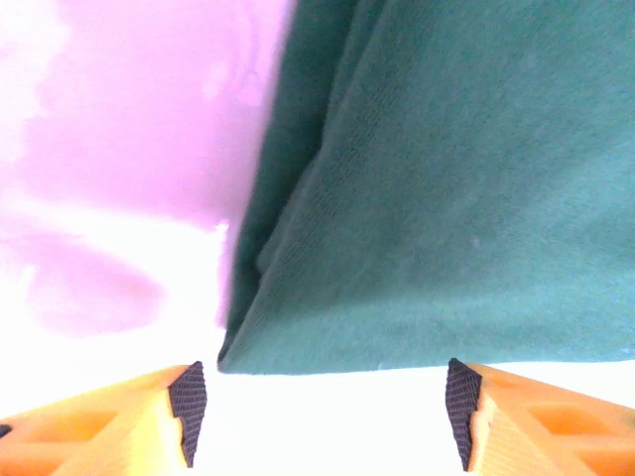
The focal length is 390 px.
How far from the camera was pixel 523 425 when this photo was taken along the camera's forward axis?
61 mm

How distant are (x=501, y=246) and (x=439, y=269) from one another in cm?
2.2

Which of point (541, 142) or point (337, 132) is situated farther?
point (541, 142)

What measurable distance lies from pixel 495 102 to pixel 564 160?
0.033 m

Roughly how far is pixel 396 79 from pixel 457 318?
88mm

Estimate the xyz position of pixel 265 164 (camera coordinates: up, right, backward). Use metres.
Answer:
(0.017, -0.012, -0.089)

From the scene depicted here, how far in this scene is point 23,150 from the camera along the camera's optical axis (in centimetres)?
7.1

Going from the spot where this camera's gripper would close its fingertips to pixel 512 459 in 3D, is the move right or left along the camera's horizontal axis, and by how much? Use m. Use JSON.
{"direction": "right", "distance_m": 0.030}

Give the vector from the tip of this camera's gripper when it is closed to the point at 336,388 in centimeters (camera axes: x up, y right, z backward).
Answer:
(-1.9, 0.5, -4.5)

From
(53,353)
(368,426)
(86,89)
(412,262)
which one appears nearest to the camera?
(86,89)

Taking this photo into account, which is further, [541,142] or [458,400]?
[541,142]

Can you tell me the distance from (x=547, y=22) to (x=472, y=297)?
0.268 feet

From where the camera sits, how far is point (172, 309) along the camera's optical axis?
9.9 centimetres

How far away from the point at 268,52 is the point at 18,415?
0.081 metres

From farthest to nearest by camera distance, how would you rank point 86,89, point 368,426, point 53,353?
point 368,426
point 53,353
point 86,89

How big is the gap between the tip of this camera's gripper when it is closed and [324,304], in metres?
0.022

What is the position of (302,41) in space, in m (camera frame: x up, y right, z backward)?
(0.040, -0.003, -0.078)

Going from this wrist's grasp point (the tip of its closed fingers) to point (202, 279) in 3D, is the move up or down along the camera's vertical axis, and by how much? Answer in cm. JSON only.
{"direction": "up", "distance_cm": 2.4}

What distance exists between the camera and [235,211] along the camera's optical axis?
0.301 ft

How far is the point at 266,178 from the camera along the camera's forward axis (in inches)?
3.56

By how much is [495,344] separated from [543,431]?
0.102 metres

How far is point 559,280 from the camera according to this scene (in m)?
0.140

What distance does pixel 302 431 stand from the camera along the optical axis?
0.144 metres

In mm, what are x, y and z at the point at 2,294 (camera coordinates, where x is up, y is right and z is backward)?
(-12, -67, -82)

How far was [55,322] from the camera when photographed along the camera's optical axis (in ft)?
0.294

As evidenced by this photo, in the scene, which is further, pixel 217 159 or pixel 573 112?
pixel 573 112

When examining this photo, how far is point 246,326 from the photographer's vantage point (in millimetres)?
106
